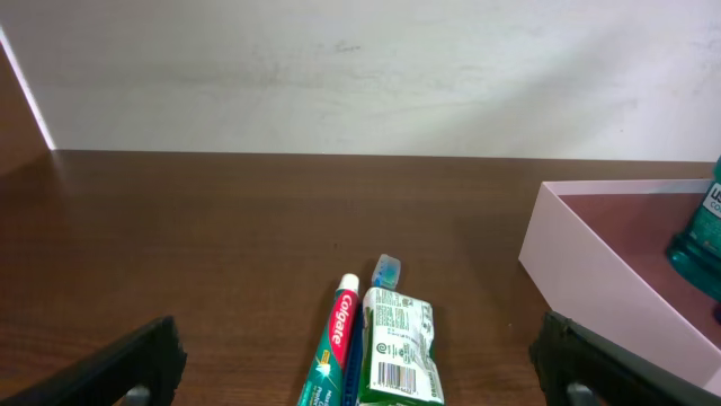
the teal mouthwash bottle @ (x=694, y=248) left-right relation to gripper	Right
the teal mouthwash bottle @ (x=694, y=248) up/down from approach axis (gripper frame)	Down: 121mm
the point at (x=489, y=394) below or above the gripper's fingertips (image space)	Below
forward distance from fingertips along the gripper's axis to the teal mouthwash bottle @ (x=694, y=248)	225mm
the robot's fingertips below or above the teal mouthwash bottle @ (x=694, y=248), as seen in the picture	Below
